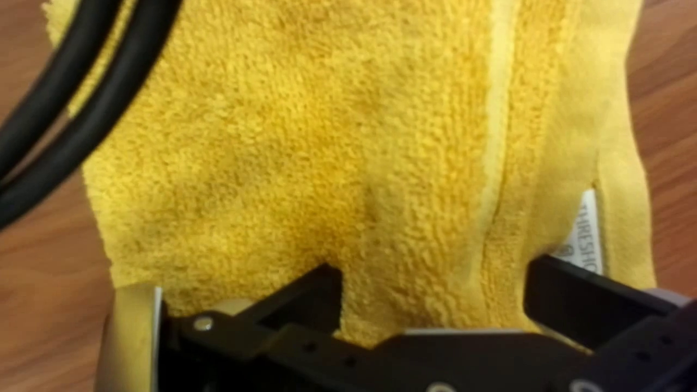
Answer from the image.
Query: Depth of pixel (40, 215) from the viewer? Give it in cm. Number only.
Result: 14
Query: At what distance from the camera does pixel (575, 287) appear? Give it in cm. Number only.
Result: 12
Query: Pixel (569, 251) — depth? Give it in cm. Number only.
Result: 13
Query: How far back from the lens is pixel (528, 265)? Give it in cm. Number only.
Result: 13
Query: Estimate the distance from the camera to pixel (8, 244). Give it in cm. Number only.
Result: 14
Query: Depth of pixel (32, 47) from the viewer? Give it in cm. Number only.
Result: 13
Query: Give an estimate of the distance between pixel (528, 265) and pixel (32, 47). Give it in cm. Number only.
Result: 17
